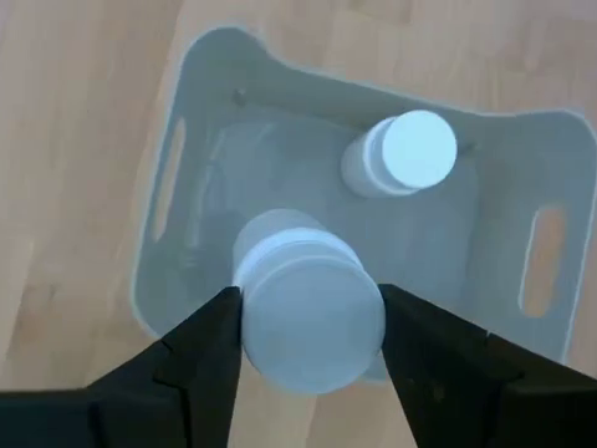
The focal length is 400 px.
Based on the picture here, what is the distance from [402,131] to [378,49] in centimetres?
9.9

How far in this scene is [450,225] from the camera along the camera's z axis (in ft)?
0.876

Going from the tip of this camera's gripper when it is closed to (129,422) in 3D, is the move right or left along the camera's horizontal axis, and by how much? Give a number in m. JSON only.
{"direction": "left", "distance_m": 0.020}

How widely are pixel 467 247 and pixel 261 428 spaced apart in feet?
0.569

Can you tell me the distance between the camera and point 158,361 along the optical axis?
6.4 cm

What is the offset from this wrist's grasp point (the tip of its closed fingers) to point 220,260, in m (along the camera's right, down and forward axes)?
(-0.049, 0.002, 0.132)

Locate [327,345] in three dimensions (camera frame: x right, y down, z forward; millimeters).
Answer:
(7, 29, 96)

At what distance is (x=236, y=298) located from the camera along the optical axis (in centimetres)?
9.6

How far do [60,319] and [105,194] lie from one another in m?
0.078

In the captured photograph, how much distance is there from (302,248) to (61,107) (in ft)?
0.671

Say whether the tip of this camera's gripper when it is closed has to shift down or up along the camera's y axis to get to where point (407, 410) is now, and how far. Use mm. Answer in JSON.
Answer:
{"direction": "down", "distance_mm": 21}

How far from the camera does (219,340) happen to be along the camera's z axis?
76 mm

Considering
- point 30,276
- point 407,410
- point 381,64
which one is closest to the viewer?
point 407,410

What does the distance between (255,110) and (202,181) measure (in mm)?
55

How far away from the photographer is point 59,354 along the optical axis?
0.225m

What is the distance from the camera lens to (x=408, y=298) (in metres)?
0.096

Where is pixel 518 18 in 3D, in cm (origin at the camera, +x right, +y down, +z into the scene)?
(14.5, -13.7, 27.7)

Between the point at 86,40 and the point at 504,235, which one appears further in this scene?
the point at 504,235

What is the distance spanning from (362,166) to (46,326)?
20.2cm

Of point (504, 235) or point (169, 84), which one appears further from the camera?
point (504, 235)

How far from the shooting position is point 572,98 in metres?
0.283

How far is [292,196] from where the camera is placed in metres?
0.249

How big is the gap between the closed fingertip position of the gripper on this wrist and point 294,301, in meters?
0.016

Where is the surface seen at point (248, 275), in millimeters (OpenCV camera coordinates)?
(-13, 13, 103)

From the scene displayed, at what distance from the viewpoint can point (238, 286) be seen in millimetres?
106

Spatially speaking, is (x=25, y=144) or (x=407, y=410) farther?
(x=25, y=144)

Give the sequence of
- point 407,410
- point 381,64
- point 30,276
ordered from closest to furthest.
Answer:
point 407,410, point 30,276, point 381,64
